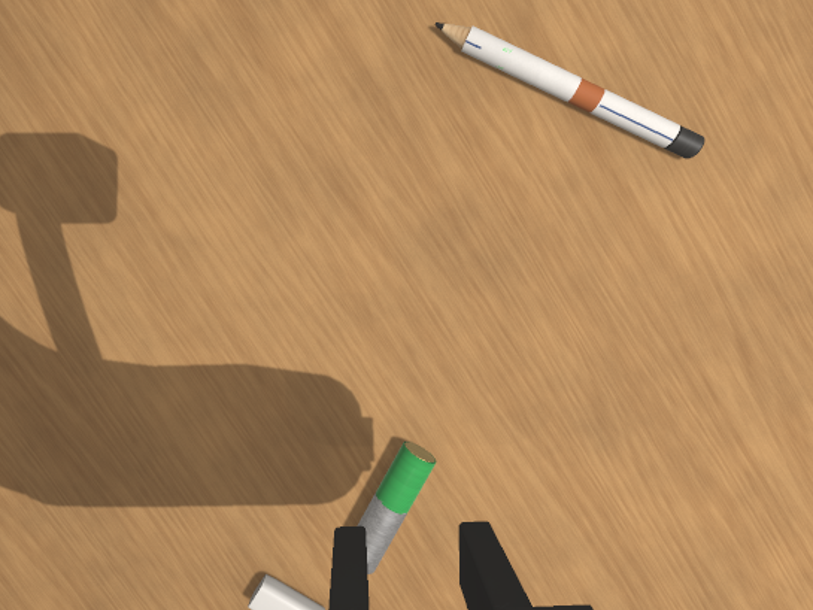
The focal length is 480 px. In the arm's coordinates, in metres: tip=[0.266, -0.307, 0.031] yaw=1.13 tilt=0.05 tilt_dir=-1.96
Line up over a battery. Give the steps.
Battery: pixel (394, 500)
Where the gripper would land: (402, 466)
Gap right in the image: about -0.004 m
Gap up in the image: about -0.015 m
Image right, in the arm's axes = (cos(yaw), sin(yaw)) = (cos(1.13), sin(1.13)) = (0.427, 0.904)
Image up, in the arm's axes = (-sin(yaw), cos(yaw)) = (-0.904, 0.427)
Move = gap right * image right + gap up * image up = -0.004 * (0.427, 0.904) + (-0.015) * (-0.904, 0.427) = (0.012, -0.010) m
Goal = tip + move = (0.266, -0.307) + (0.012, -0.010) = (0.278, -0.317) m
Length of the move = sqrt(0.012^2 + (-0.010)^2) = 0.016 m
Lined up to begin with (within 0.02 m)? 0.016 < 0.02, so yes
